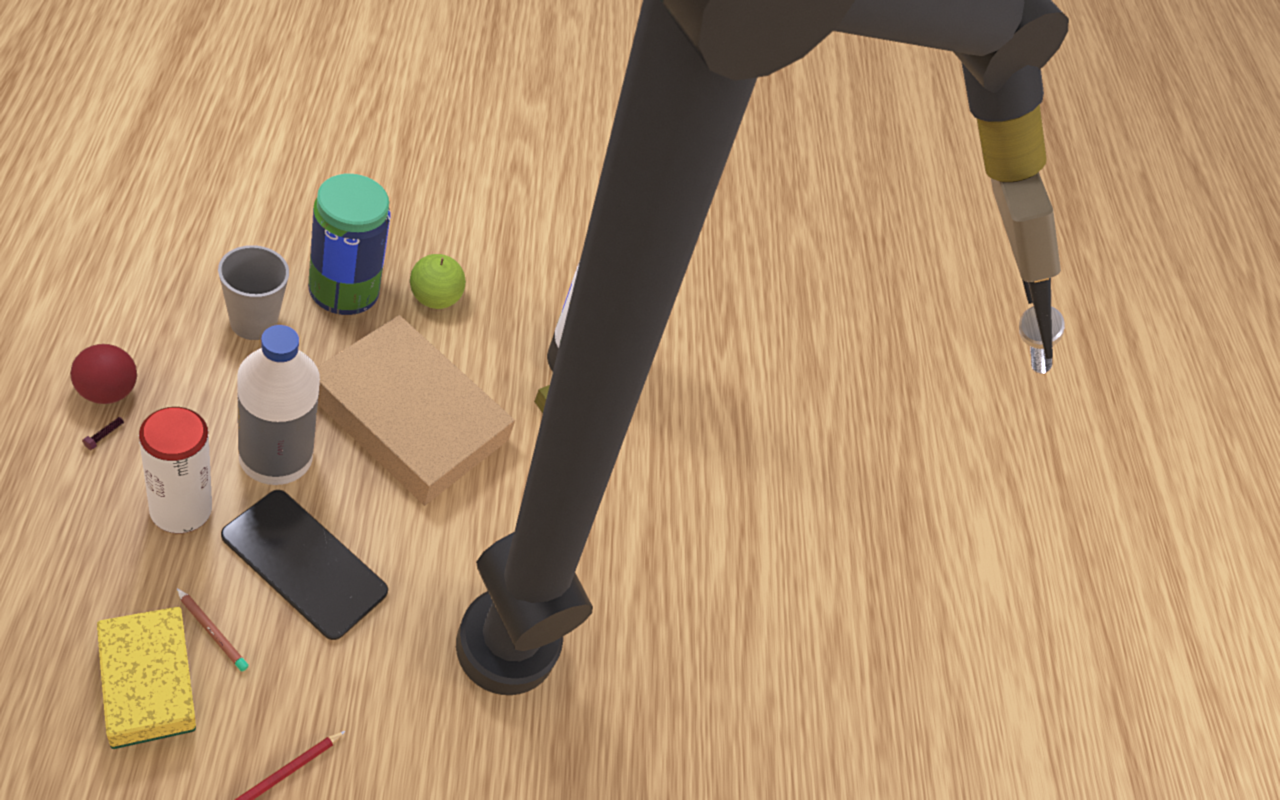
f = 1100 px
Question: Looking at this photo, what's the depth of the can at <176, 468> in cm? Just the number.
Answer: 90.7

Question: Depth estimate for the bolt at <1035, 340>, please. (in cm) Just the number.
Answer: 97.1

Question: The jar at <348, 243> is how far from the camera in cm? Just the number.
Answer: 109.1

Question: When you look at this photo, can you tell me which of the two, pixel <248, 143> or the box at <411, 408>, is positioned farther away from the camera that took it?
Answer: pixel <248, 143>

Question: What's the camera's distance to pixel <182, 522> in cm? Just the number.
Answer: 97.9

